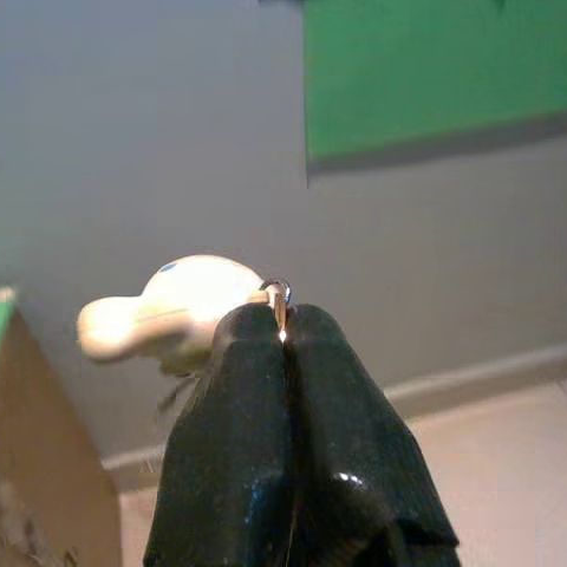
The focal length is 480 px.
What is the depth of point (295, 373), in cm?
7.1
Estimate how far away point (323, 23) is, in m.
0.484
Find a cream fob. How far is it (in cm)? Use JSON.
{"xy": [164, 317], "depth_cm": 10.3}
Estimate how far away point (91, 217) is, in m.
0.568
